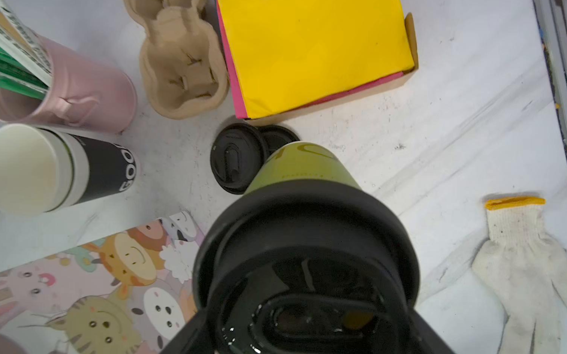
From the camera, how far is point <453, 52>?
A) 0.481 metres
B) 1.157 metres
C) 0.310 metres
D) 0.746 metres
C
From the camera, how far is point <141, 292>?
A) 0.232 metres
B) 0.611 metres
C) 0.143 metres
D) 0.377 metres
A
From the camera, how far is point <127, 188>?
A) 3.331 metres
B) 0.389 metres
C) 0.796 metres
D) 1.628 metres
B
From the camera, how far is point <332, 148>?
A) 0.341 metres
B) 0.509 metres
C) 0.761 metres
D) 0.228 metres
A
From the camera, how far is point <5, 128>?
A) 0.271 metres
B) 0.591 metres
A
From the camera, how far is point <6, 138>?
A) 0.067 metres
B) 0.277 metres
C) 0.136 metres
B
